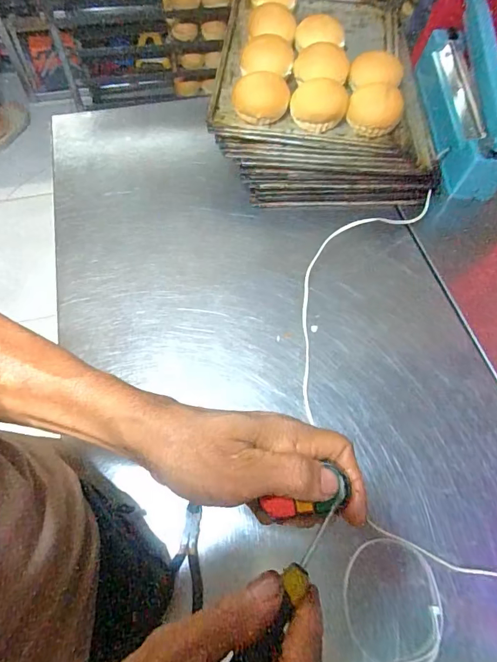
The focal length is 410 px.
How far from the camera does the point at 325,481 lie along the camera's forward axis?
0.780 feet

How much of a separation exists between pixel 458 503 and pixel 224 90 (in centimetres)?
72.6

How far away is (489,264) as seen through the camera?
2.470 ft

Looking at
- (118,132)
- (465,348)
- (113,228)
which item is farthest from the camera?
(118,132)

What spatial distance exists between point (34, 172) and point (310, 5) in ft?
4.422

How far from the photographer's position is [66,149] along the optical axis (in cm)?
78.1

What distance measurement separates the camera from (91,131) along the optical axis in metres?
0.804

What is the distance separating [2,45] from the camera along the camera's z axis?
163.8 centimetres

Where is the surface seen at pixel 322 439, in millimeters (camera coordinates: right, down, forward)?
(44, 64, 257)

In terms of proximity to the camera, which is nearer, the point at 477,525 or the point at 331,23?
the point at 477,525

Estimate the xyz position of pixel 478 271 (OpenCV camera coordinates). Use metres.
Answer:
(0.422, -0.112, 0.767)

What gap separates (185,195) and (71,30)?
1.339m

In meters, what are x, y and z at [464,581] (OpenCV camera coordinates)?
(0.240, 0.277, 0.492)

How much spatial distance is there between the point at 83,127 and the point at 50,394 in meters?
0.732

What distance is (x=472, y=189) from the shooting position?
29.53 inches

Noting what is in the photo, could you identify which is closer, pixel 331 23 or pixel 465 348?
pixel 465 348

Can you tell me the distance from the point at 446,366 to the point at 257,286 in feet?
1.009

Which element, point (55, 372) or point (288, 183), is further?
point (288, 183)

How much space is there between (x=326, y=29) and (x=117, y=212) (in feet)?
1.675

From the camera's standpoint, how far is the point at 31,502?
0.309 m

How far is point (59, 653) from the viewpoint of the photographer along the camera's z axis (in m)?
0.288

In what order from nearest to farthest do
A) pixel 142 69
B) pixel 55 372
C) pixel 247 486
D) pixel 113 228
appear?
pixel 247 486
pixel 55 372
pixel 113 228
pixel 142 69

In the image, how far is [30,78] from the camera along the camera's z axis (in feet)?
5.721
